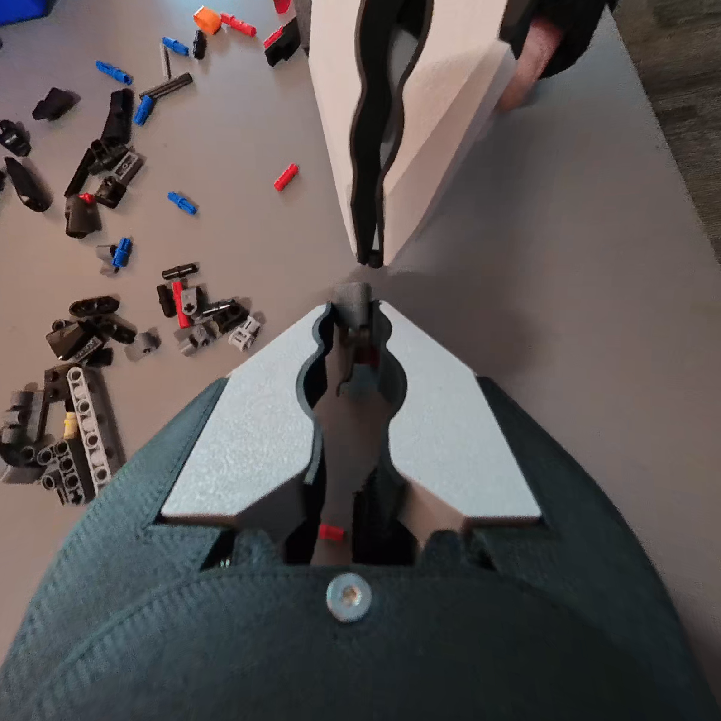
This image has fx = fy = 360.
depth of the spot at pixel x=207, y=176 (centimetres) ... 18.9
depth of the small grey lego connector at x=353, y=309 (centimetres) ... 13.3
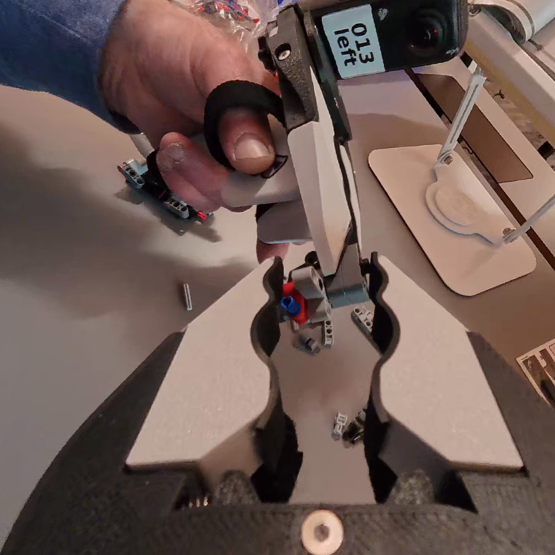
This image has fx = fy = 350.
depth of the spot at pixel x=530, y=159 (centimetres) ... 54.2
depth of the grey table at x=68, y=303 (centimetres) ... 28.3
